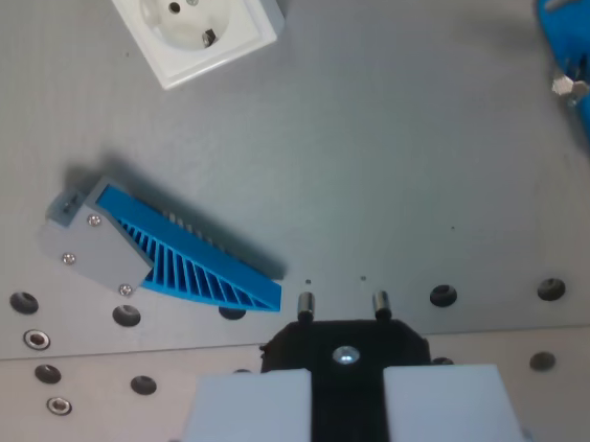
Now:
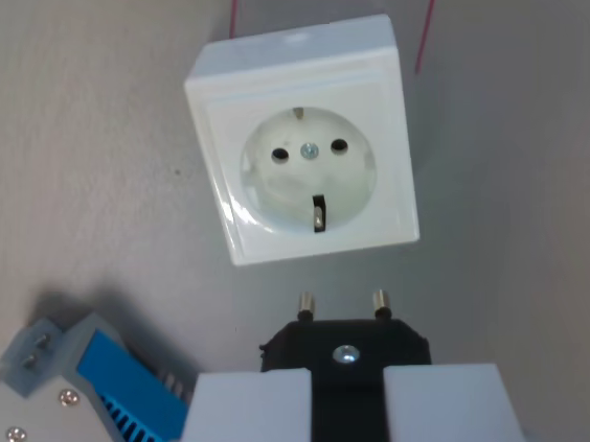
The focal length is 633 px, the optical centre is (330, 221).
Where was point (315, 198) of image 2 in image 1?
[206, 32]
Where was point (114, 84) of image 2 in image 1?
[68, 0]
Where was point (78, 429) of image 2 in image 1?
[108, 244]
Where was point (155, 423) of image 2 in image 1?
[162, 235]
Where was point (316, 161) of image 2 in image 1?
[198, 6]
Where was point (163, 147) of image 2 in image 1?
[113, 38]
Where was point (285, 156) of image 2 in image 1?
[178, 8]
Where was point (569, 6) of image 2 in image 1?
out of view
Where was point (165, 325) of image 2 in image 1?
[156, 175]
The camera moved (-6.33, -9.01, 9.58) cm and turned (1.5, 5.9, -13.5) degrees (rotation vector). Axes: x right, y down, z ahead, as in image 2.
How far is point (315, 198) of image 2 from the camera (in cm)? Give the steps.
Same point in image 1: (206, 32)
Lens distortion: small
Corrected for the turn = (206, 32) rotated by (-1.5, -5.9, 13.5) degrees = (185, 14)
Shift in y = 14 − 198 = -184 px
Pixels from centre = 14 − 221 = -207 px
Depth = (focal length × move down − pixels from centre × move ahead) ÷ shift = (633 × (-9.01) − (-207) × 9.58) ÷ (-184) = (-5703.33 − (-1983.06)) ÷ (-184) = -3720.27 ÷ (-184) = 20.2 cm
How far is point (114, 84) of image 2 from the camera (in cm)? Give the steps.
Same point in image 1: (68, 0)
Lens distortion: small
Corrected for the turn = (68, 0) rotated by (-1.5, -5.9, 13.5) degrees = (52, -56)
Shift in y = -56 − 84 = -140 px
Pixels from centre = -56 − 221 = -277 px
Depth = (focal length × move down − pixels from centre × move ahead) ÷ shift = (633 × (-9.01) − (-277) × 9.58) ÷ (-140) = (-5703.33 − (-2653.66)) ÷ (-140) = -3049.67 ÷ (-140) = 21.8 cm
